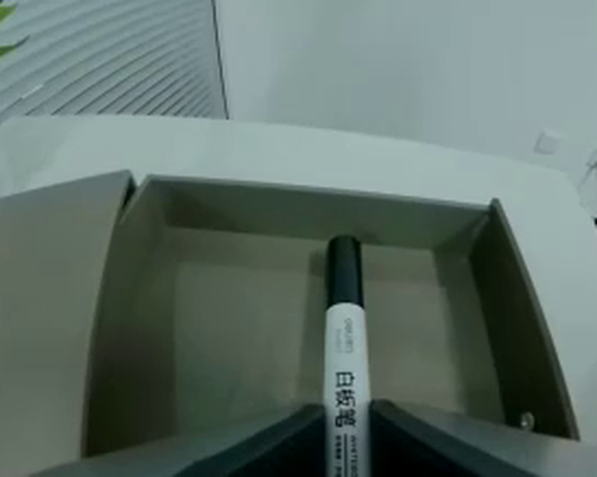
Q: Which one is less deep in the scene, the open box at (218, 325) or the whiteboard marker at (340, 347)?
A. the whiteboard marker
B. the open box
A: A
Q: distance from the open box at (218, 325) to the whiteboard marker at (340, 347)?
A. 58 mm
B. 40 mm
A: A
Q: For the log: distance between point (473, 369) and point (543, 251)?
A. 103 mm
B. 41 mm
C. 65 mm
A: A
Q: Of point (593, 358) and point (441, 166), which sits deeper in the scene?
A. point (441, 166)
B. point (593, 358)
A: A
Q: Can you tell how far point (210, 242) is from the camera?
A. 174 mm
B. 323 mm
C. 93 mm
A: A
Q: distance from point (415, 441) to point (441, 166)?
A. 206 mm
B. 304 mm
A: A
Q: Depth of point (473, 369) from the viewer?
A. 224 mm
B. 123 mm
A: B
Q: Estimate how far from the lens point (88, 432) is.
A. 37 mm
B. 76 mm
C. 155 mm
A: B
